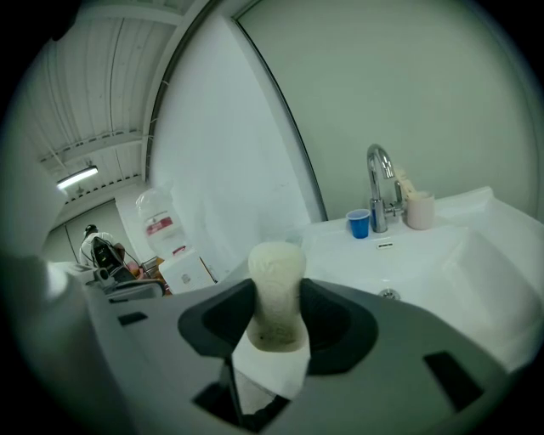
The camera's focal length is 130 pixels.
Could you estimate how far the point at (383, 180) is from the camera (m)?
Around 0.427m.
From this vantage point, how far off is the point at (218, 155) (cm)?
Around 71.3cm.
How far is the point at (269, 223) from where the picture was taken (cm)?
Around 67.3cm.
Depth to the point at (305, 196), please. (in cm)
Around 53.1cm.
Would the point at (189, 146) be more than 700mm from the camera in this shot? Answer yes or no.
Yes.
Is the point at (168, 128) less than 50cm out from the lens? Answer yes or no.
No.
